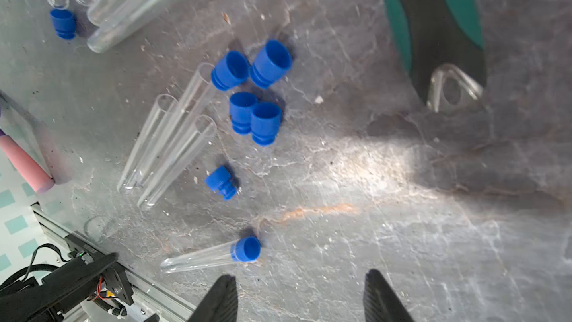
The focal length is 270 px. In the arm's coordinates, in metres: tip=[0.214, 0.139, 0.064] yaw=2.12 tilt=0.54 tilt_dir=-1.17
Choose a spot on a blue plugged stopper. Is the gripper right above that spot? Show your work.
Blue plugged stopper: pixel (219, 184)
Spot straight below the gripper: (355, 208)
Offset right in the image ≈ -0.090 m
Offset up in the image ≈ -0.007 m (as if seen from straight overhead; perspective puts the point's pixel above the landing spot)
Image right, in the arm's axes = (cos(yaw), sin(yaw)) = (cos(2.12), sin(2.12)) = (-0.522, 0.853)
Image up, in the arm's axes = (-sin(yaw), cos(yaw)) = (-0.853, -0.522)
Move = offset right · image right + offset up · image up = -0.090 · (-0.522, 0.853) + (-0.007) · (-0.853, -0.522) = (0.053, -0.073) m
Target = tip + move = (0.214, 0.139) + (0.053, -0.073) = (0.267, 0.066) m
Distance to move = √(0.053² + (-0.073)²) = 0.090 m
Lined up (within 0.02 m)? 0.090 ≥ 0.02, so no
